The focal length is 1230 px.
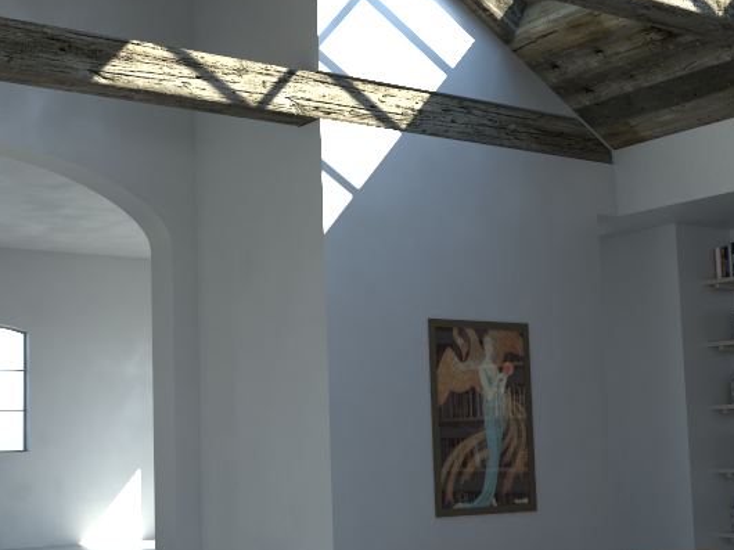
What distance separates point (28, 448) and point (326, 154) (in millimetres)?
6703

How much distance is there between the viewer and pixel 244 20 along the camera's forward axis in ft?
22.8

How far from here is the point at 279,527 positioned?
21.0 feet

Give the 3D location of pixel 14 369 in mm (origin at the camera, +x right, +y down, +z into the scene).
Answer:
(-3483, 929, 11879)

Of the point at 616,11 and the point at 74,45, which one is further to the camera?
the point at 74,45

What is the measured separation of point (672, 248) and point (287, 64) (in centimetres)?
289

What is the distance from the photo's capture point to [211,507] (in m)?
6.95

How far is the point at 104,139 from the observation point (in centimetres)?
695

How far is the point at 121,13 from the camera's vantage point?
713 cm

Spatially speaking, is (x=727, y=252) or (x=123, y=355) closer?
(x=727, y=252)

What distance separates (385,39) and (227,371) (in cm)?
202

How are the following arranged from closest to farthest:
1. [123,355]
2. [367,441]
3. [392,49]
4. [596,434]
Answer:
[367,441] < [392,49] < [596,434] < [123,355]

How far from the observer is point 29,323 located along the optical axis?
39.1ft

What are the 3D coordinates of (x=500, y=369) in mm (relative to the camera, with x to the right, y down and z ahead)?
(733, 522, 6871)

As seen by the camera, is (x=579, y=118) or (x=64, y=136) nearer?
(x=64, y=136)

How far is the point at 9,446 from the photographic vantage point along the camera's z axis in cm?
1174

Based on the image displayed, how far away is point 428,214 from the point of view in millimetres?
6695

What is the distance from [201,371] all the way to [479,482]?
1.72 metres

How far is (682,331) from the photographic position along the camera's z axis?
7.88 m

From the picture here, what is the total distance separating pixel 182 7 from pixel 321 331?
2412 mm

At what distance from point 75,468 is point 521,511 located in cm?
646

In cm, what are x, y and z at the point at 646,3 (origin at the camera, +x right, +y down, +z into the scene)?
(107, -105, 492)

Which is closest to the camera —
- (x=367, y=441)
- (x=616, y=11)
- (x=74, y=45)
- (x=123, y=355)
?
(x=616, y=11)
